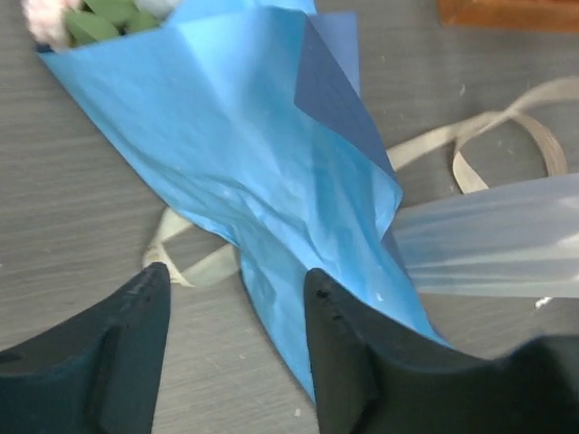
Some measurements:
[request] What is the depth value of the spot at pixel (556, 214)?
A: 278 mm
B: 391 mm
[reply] A: 278 mm
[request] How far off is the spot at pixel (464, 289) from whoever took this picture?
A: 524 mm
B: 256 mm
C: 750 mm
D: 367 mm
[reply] D: 367 mm
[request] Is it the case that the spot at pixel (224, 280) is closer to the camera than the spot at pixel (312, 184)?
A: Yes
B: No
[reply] B: No
